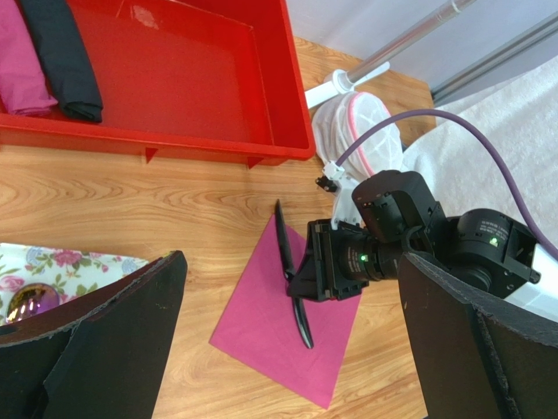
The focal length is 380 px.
- depth at the spot at pixel (407, 107) (cm): 86.1
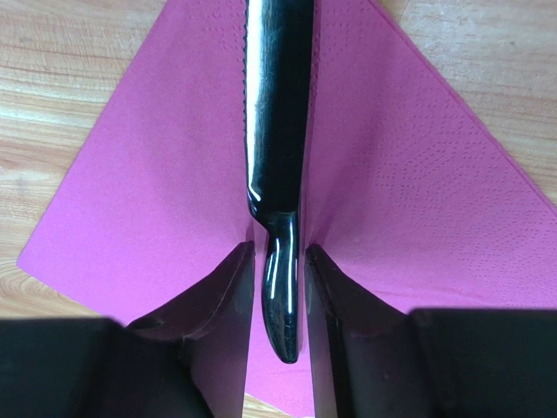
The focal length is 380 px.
- depth at the spot at pixel (455, 54) (cm): 9.8
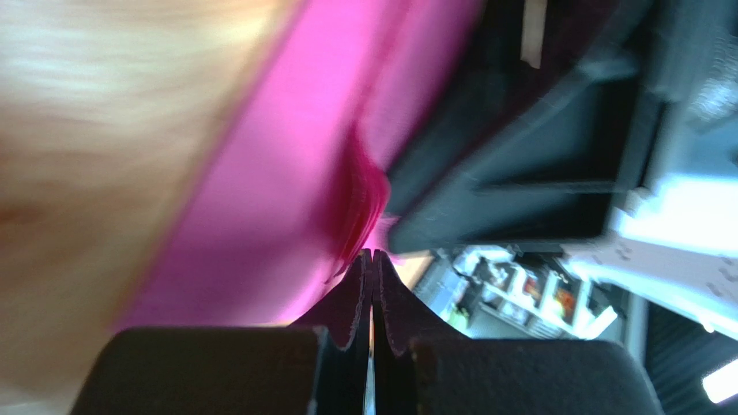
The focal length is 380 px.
- depth at the spot at pixel (477, 46) (cm): 15.6
